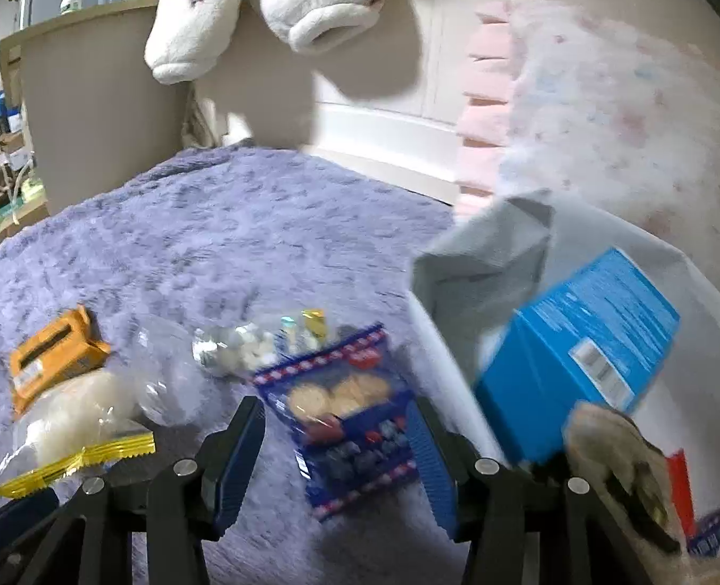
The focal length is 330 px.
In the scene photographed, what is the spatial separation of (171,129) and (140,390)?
1.920 feet

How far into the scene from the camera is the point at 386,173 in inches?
16.00

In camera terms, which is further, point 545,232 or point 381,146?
point 381,146

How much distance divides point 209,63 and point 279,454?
44.3cm

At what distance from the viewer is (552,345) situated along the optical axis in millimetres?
101

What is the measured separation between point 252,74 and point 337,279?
16.71 inches

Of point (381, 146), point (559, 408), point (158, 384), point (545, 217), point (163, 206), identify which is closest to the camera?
point (559, 408)

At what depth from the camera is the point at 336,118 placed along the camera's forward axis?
1.375ft

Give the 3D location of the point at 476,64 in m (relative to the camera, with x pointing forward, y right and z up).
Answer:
(0.251, 0.118, 0.228)

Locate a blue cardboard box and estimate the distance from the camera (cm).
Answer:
[579, 338], 10.2 cm

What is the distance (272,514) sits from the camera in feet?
0.390

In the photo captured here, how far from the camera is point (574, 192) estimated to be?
0.202 metres

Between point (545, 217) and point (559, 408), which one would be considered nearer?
point (559, 408)

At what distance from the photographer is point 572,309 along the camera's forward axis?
112mm

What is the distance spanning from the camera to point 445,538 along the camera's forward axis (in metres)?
0.113

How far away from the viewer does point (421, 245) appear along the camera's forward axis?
0.287m

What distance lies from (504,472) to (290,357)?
12.2 centimetres

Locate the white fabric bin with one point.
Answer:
[453,354]

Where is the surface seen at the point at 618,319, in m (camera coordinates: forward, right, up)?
(0.109, 0.113, -0.009)

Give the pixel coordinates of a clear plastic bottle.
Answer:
[239,350]
